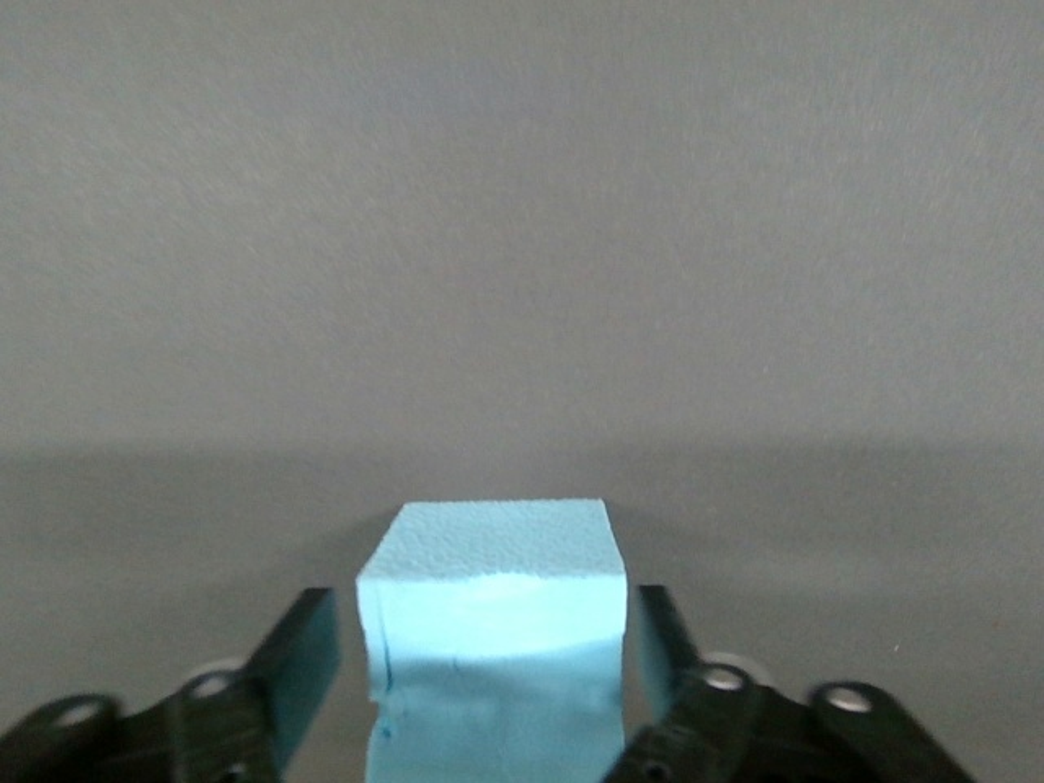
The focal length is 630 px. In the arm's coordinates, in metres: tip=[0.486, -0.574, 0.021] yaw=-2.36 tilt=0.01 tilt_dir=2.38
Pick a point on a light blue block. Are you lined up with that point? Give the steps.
Light blue block: at (495, 602)
Going straight down, the gripper lands at: (487, 637)
Error right in the image ~ 0.003 m
Error up in the image ~ 0.019 m
Image right, in the arm's axes = (cos(yaw), sin(yaw)) = (cos(-2.36), sin(-2.36)) = (-0.710, -0.704)
Image up, in the arm's axes = (-sin(yaw), cos(yaw)) = (0.704, -0.710)
Move = error right * image right + error up * image up = 0.003 * (-0.710, -0.704) + 0.019 * (0.704, -0.710) = (0.011, -0.016) m
Goal = tip + move = (0.486, -0.574) + (0.011, -0.016) = (0.497, -0.590) m
Length of the move = sqrt(0.011**2 + (-0.016)**2) = 0.019 m
Lined up (within 0.02 m)? 0.019 < 0.02, so yes
